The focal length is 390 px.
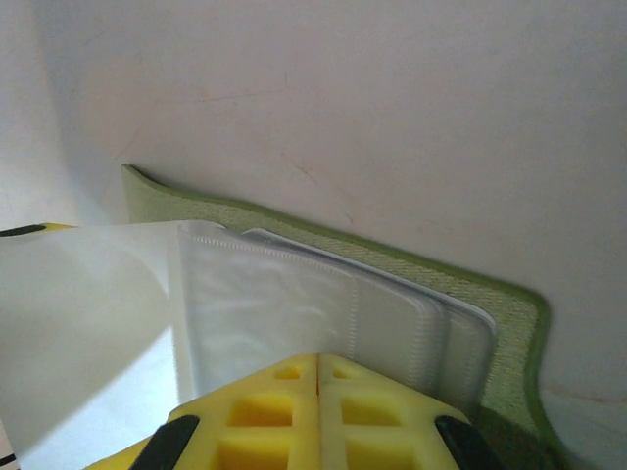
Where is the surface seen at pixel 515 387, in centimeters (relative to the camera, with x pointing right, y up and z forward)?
(3.8, -2.8, 7.0)

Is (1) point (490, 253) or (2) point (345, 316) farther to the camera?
(2) point (345, 316)

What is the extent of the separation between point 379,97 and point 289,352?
72mm

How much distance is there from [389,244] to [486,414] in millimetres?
39

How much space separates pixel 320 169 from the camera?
0.090 metres

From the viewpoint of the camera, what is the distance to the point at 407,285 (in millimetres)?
82

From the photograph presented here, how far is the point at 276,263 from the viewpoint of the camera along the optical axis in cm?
10.2

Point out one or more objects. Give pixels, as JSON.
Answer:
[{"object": "clear pockets", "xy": [294, 304]}]

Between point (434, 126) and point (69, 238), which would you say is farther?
point (69, 238)

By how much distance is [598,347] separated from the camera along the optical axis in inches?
2.37

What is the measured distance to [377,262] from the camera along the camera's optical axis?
85 mm

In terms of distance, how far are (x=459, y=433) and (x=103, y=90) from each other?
0.174 metres

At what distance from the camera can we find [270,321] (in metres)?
0.111

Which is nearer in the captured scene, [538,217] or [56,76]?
[538,217]

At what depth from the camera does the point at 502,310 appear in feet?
0.225

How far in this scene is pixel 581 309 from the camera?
61 millimetres

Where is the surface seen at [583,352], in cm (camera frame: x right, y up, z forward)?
(4.4, -1.9, 6.2)

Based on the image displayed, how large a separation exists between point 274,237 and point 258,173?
1.8cm
